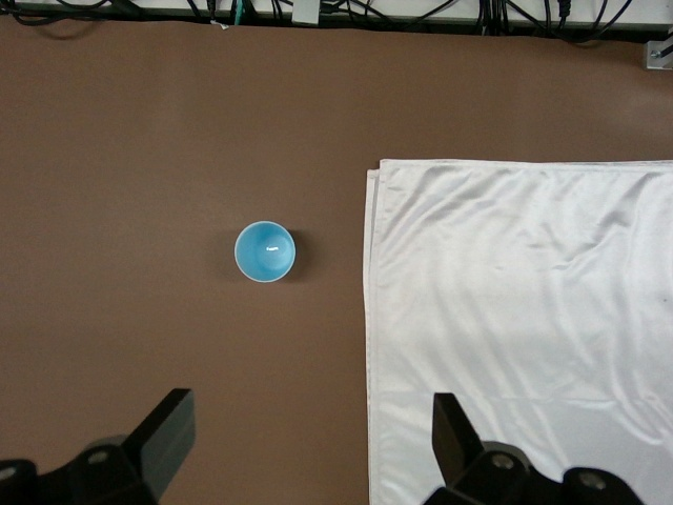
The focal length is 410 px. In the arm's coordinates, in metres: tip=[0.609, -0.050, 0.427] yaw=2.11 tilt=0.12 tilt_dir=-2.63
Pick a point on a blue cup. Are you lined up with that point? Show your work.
Blue cup: at (265, 253)
Going straight down, the gripper lands at: (332, 308)
Error right in the image ~ -0.095 m
Error up in the image ~ 0.081 m
Image right, in the arm's axes = (cos(yaw), sin(yaw)) = (cos(2.11), sin(2.11)) = (-0.513, 0.858)
Image up, in the arm's axes = (-sin(yaw), cos(yaw)) = (-0.858, -0.513)
Move = error right * image right + error up * image up = -0.095 * (-0.513, 0.858) + 0.081 * (-0.858, -0.513) = (-0.021, -0.123) m
New position = tip + move = (0.609, -0.050) + (-0.021, -0.123) = (0.588, -0.173) m
Distance to move = sqrt((-0.021)**2 + (-0.123)**2) = 0.125 m
Lined up (within 0.02 m)? 0.125 >= 0.02, so no
